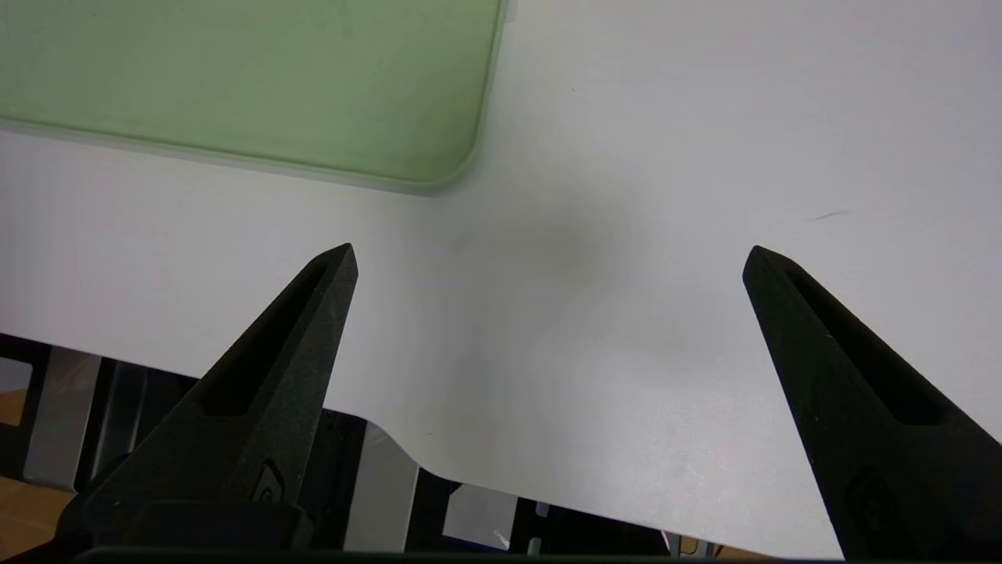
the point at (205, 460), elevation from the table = 24 centimeters
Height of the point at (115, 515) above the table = 25 centimeters
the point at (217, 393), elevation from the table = 23 centimeters
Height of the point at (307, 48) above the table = 0 centimeters
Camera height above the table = 30 centimeters
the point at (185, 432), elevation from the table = 24 centimeters
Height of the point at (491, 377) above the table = 0 centimeters
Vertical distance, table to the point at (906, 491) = 22 centimeters
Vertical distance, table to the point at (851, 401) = 21 centimeters
